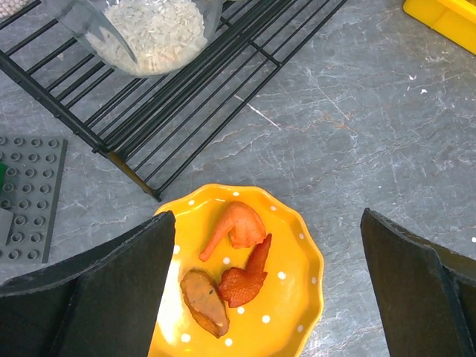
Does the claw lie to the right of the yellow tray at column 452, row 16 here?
no
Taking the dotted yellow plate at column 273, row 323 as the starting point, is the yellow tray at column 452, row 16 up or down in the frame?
up
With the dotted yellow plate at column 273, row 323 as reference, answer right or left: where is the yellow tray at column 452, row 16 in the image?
right
